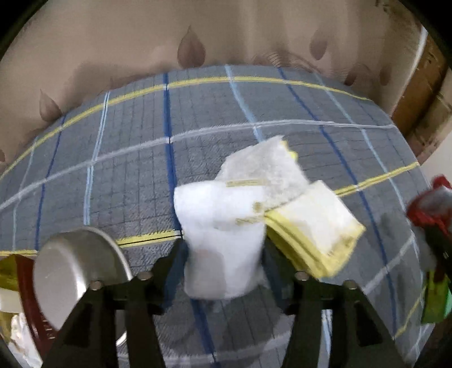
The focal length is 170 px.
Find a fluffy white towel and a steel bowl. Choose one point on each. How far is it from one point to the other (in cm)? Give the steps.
Fluffy white towel: at (220, 216), depth ≈ 10.3 cm
Steel bowl: at (82, 256), depth ≈ 9.2 cm
Offset across the image ≈ 10.9 cm
Depth offset = 10.3 − 9.2 = 1.1 cm
Total distance = √(offset across the image² + depth offset²) = √(10.9² + 1.1²) = 11.0 cm
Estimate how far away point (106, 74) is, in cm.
18.5
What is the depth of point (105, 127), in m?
0.19
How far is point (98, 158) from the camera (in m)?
0.17
